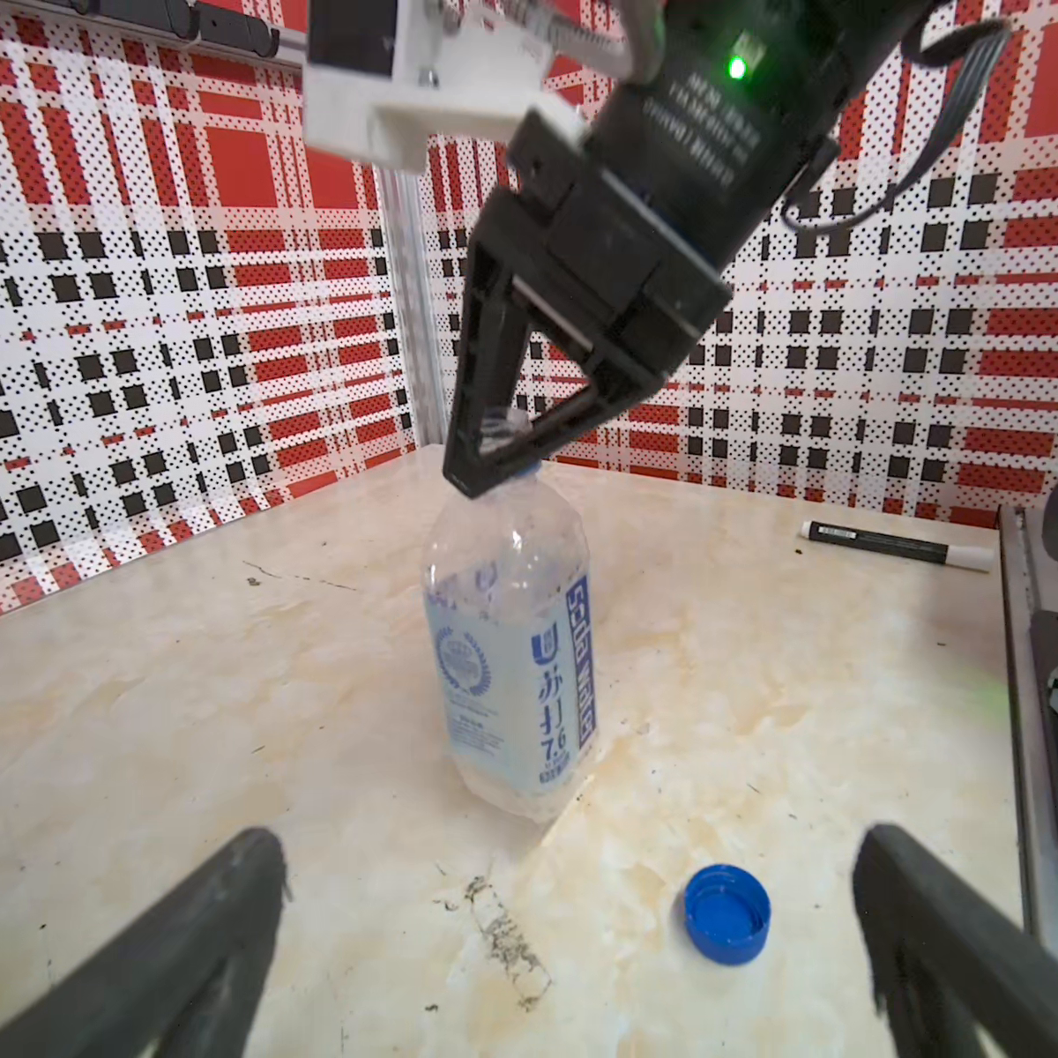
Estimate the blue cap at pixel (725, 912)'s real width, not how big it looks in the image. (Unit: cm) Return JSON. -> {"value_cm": 3.3}
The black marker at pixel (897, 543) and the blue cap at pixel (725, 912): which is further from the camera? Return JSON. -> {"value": "black marker"}
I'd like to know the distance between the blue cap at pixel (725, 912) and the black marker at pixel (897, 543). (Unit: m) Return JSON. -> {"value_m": 0.360}
